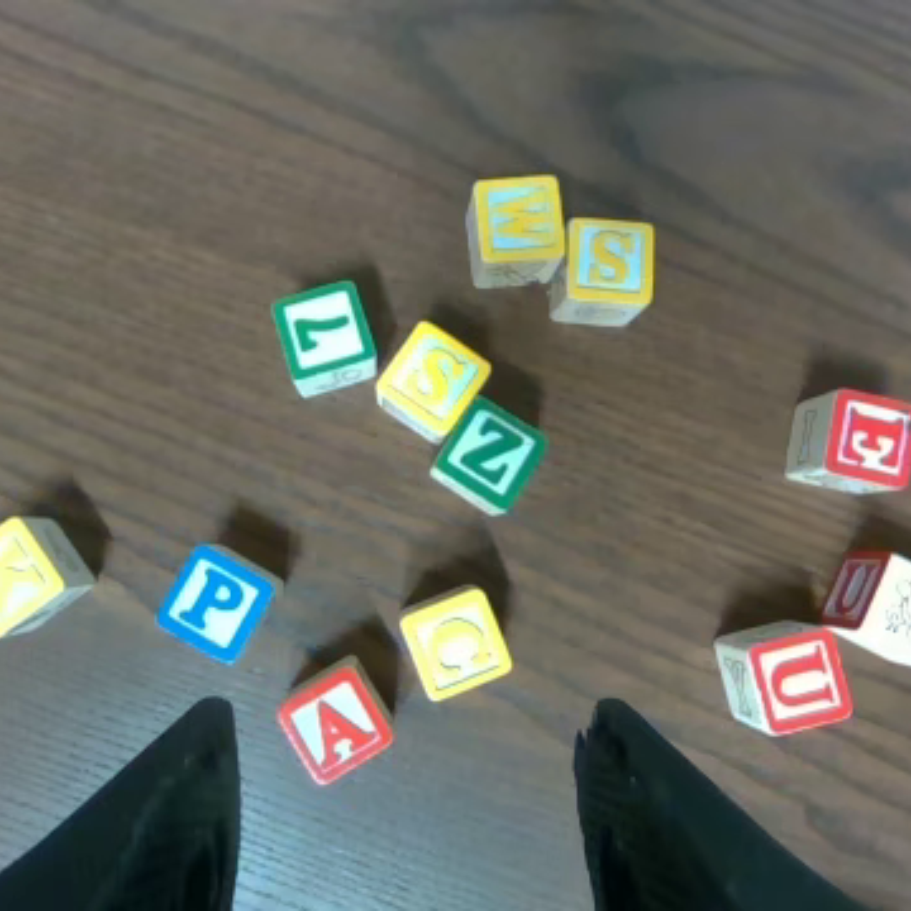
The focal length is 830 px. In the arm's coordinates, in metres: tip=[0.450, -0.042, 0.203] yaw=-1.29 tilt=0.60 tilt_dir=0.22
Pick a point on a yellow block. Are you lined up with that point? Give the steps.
Yellow block: pixel (451, 628)
Spot straight below the gripper: (375, 627)
Error right in the picture ≈ 0.026 m
Error up in the picture ≈ 0.002 m
Picture right, in the arm's axes = (cos(yaw), sin(yaw)) = (cos(-1.29), sin(-1.29)) = (0.277, -0.961)
Picture up, in the arm's axes = (-sin(yaw), cos(yaw)) = (0.961, 0.277)
Move = error right × picture right + error up × picture up = 0.026 × (0.277, -0.961) + 0.002 × (0.961, 0.277) = (0.009, -0.024) m
New position = tip + move = (0.450, -0.042) + (0.009, -0.024) = (0.459, -0.066) m
Length of the move = √(0.009² + (-0.024)²) = 0.026 m
Lined up (within 0.02 m)? 0.026 ≥ 0.02, so no
